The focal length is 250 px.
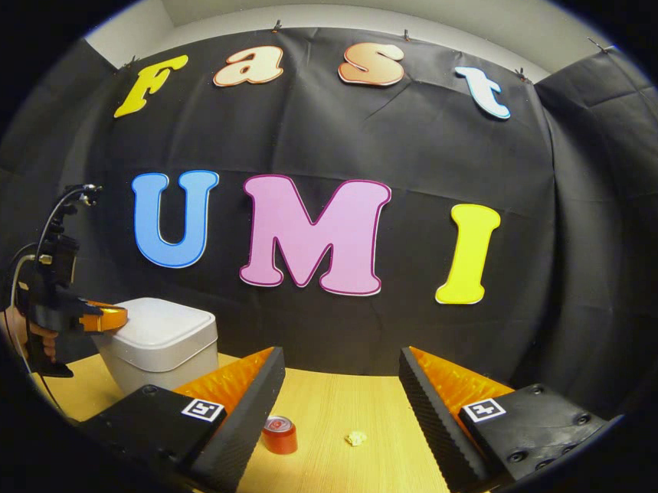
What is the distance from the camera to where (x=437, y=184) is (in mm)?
544

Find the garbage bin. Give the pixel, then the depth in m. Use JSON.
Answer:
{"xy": [159, 357], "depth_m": 0.248}

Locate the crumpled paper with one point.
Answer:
[355, 438]

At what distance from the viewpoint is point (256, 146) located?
0.546 m

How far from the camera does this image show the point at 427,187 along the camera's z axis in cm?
54.4

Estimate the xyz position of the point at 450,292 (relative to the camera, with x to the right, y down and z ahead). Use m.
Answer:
(0.320, 0.137, 0.576)

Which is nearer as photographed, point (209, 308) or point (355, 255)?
point (355, 255)

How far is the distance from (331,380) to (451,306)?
1.370ft

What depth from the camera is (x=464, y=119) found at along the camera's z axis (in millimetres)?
529

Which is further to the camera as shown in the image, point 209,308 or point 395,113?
point 209,308

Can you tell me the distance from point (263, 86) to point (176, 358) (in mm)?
748

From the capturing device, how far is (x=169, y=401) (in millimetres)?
61

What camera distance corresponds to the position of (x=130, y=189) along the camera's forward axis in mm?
527

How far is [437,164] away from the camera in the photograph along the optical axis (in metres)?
0.540

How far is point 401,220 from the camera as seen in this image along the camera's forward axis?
1.812 feet

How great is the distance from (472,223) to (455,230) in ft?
0.184

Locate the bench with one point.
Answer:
(332, 467)

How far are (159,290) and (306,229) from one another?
51.2 cm

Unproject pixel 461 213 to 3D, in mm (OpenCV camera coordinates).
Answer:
(334, -95, 547)

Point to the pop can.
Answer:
[279,435]
